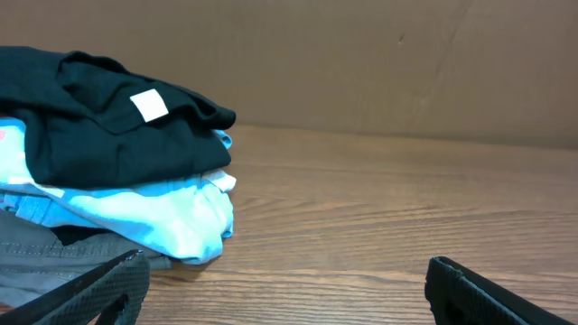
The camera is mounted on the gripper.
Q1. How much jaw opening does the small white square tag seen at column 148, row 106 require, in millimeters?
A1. 25 millimeters

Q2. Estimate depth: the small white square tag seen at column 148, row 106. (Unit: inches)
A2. 12 inches

